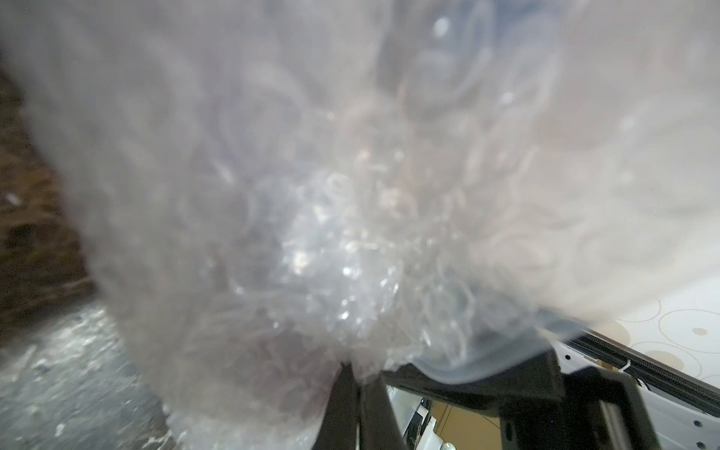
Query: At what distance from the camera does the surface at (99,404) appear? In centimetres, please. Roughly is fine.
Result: 9 centimetres
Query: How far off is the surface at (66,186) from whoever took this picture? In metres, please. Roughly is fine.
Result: 0.07 metres
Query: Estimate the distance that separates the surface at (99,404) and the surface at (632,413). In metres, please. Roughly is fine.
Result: 0.19 metres
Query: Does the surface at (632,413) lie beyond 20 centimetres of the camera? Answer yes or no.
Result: no
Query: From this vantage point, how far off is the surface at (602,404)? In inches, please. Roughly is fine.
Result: 4 inches
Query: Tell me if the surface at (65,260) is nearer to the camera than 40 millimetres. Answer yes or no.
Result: no
